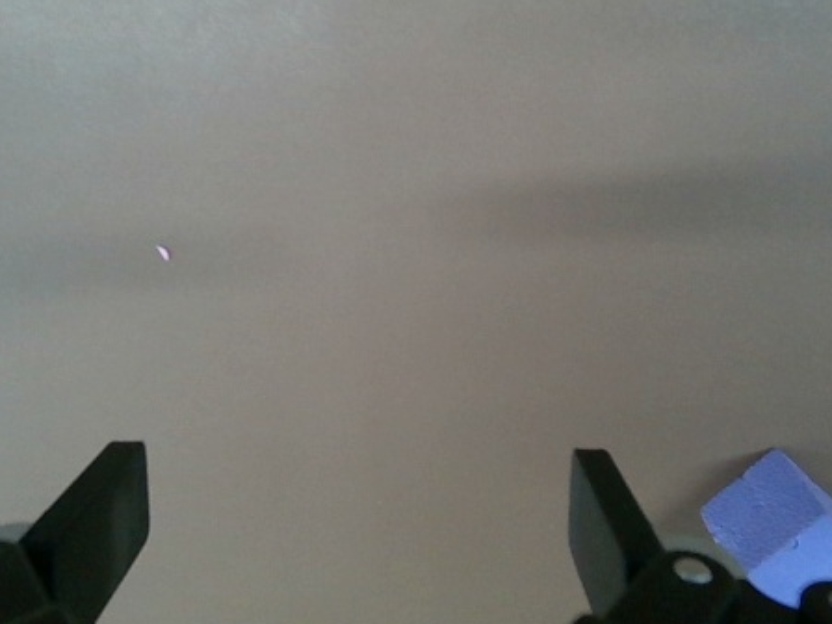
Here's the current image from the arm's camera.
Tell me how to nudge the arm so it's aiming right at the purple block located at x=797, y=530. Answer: Approximately 20.8 centimeters right and 11.5 centimeters down.
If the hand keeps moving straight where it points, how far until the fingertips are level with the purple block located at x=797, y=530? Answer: About 18.7 centimeters.
